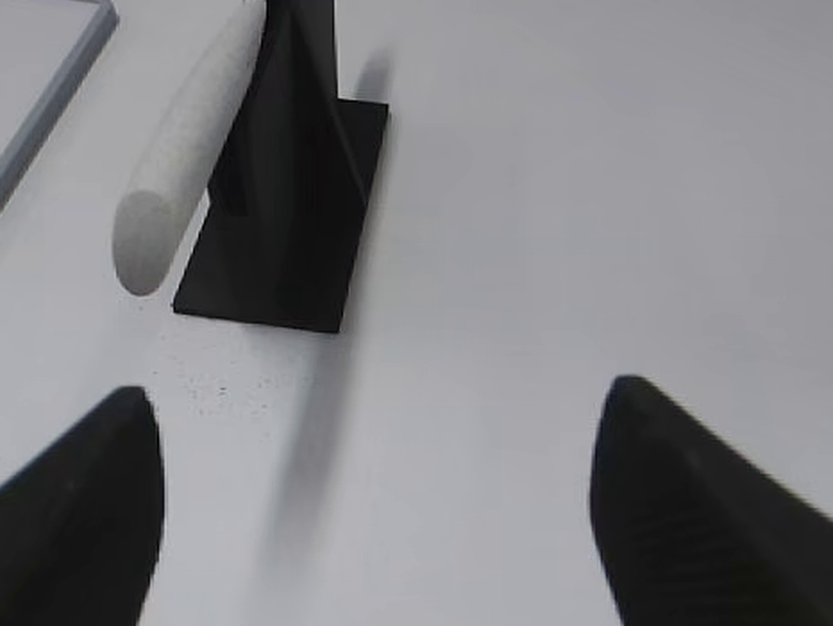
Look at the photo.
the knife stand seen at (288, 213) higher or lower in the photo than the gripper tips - higher
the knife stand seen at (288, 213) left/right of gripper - left
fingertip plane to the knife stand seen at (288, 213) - 27.8 centimeters
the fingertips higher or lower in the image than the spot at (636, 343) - lower
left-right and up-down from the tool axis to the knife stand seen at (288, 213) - 3.8 centimeters left, 7.0 centimeters down
